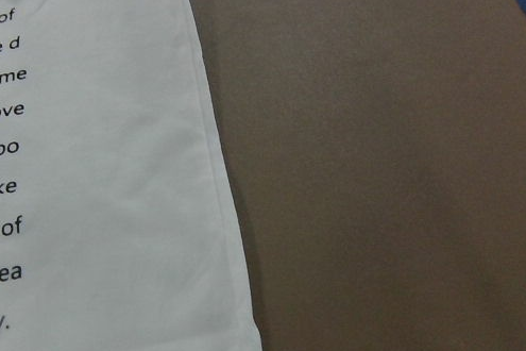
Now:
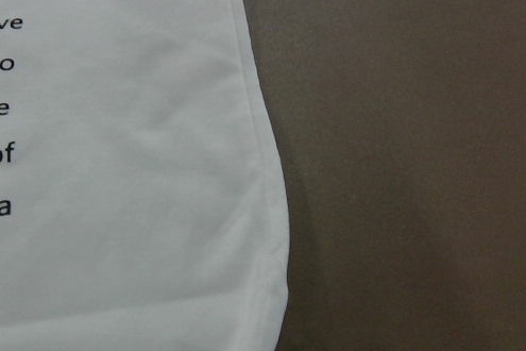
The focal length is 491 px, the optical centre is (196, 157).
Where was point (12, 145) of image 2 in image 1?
[20, 218]
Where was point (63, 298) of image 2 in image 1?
[64, 346]
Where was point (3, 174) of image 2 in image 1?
[14, 244]
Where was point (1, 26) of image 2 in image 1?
[7, 113]
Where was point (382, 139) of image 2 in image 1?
[328, 192]
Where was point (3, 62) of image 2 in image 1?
[10, 145]
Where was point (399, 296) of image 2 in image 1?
[340, 333]
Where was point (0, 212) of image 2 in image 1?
[13, 276]
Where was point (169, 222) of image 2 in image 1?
[147, 278]
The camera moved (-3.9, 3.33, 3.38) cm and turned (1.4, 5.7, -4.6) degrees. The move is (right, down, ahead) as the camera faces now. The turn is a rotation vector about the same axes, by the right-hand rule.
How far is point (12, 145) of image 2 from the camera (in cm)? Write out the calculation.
Same point in image 1: (20, 218)
Lens distortion: small
Corrected for the turn = (20, 218) rotated by (-1.4, -5.7, 4.6) degrees = (-43, 216)
Parallax in y = 216 - 145 = 71 px
Pixels from centre = 216 - 157 = 59 px
Depth = (focal length * move down - pixels from centre * move ahead) / parallax = (491 * 3.33 - 59 * 3.38) / 71 = (1635.03 - 199.42) / 71 = 1435.61 / 71 = 20.2 cm
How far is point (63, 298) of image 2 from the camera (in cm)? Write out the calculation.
Same point in image 1: (64, 346)
Lens distortion: small
Corrected for the turn = (64, 346) rotated by (-1.4, -5.7, 4.6) degrees = (-8, 353)
Parallax in x = -8 - 63 = -71 px
Pixels from centre = -8 - 196 = -204 px
Depth = (focal length * move right - pixels from centre * move ahead) / parallax = (491 * (-3.9) - (-204) * 3.38) / (-71) = (-1914.9 - (-689.52)) / (-71) = -1225.38 / (-71) = 17.3 cm
